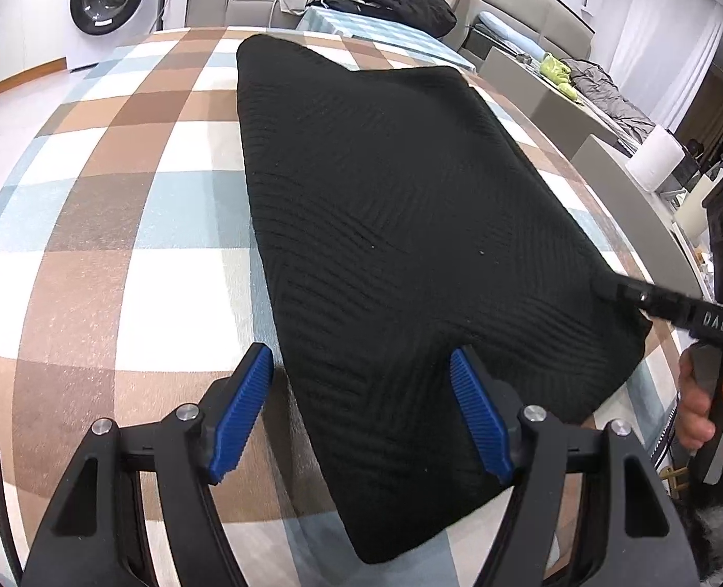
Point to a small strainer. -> This image doesn't seem to have a small strainer in it.
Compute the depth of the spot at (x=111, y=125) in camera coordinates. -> 188 millimetres
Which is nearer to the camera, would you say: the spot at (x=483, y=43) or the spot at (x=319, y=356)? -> the spot at (x=319, y=356)
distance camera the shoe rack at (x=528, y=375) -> I don't see the shoe rack anywhere in the frame.
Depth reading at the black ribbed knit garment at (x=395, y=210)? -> 179 millimetres
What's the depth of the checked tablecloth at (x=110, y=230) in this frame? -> 146 millimetres
